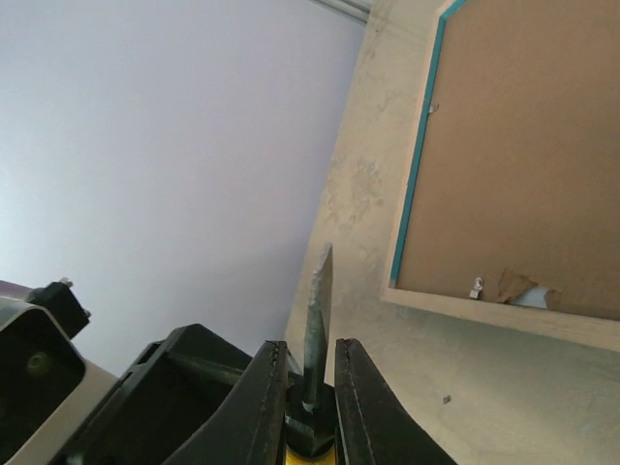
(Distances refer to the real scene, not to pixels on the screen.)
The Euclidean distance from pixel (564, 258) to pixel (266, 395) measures 212 mm.
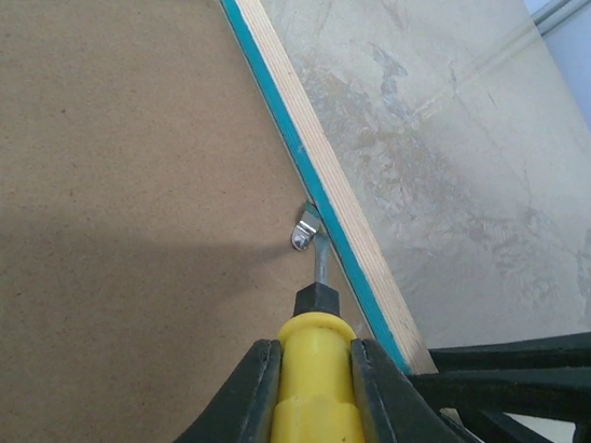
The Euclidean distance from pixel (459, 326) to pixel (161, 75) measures 178 mm.
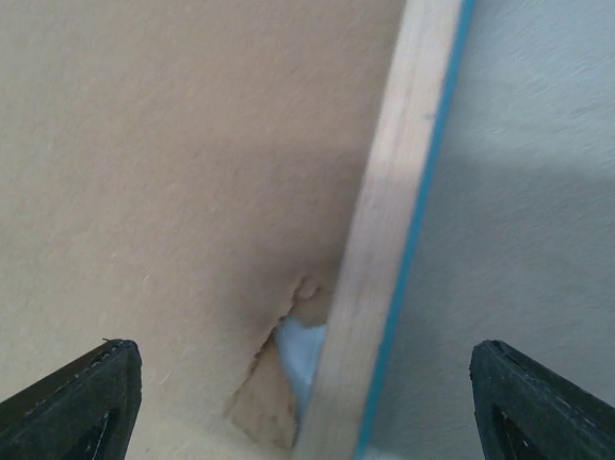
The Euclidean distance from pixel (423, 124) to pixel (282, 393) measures 88 mm.
